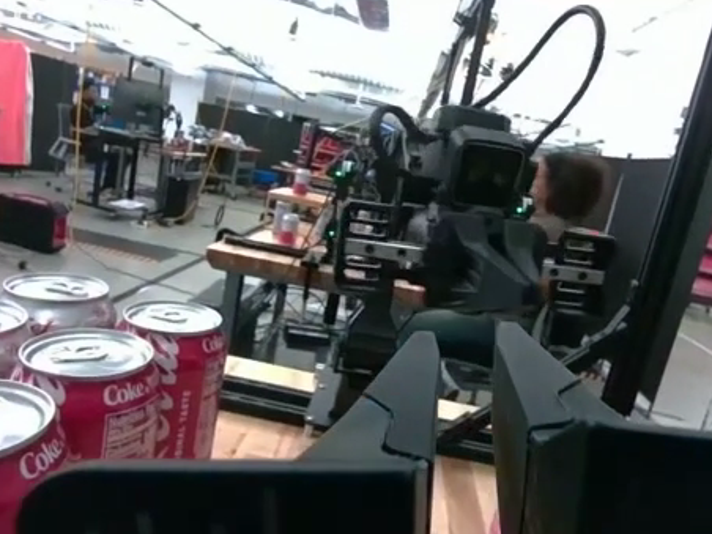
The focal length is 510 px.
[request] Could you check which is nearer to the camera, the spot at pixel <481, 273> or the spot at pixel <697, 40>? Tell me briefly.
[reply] Going with the spot at pixel <481, 273>.
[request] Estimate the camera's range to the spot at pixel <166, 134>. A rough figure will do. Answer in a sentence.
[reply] Its depth is about 5.3 m.
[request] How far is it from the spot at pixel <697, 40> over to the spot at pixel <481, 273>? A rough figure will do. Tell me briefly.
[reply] Roughly 4.5 m.
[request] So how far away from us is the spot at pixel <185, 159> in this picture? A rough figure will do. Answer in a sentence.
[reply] That's 5.3 m.
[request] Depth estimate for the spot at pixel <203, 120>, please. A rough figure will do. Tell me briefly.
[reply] Roughly 5.4 m from the viewpoint.
